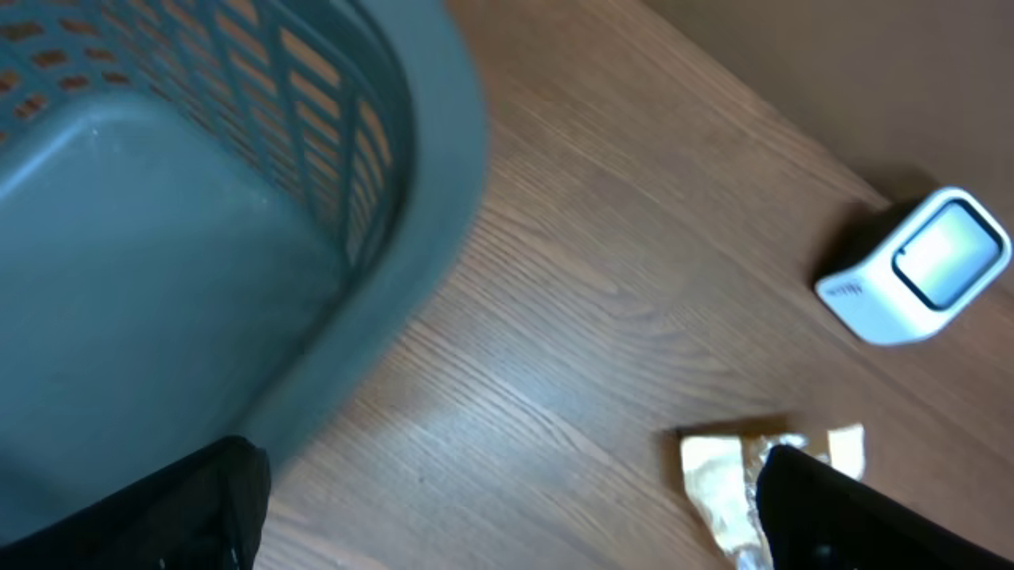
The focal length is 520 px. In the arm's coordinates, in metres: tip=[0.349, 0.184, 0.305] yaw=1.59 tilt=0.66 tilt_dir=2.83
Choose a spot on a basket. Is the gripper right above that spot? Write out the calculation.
Basket: pixel (244, 136)
Spot straight below the gripper: (408, 394)
Gap right in the picture ≈ -0.109 m
Gap up in the picture ≈ 0.156 m
Picture right, in the arm's axes = (cos(yaw), sin(yaw)) = (cos(1.59), sin(1.59)) = (-0.019, 1.000)
Picture up, in the arm's axes = (-sin(yaw), cos(yaw)) = (-1.000, -0.019)
Move = gap right · picture right + gap up · picture up = -0.109 · (-0.019, 1.000) + 0.156 · (-1.000, -0.019) = (-0.154, -0.112) m
Target = tip + move = (0.349, 0.184) + (-0.154, -0.112) = (0.195, 0.072) m
Length of the move = √((-0.154)² + (-0.112)²) = 0.190 m
Lined up (within 0.02 m)? 0.190 ≥ 0.02, so no
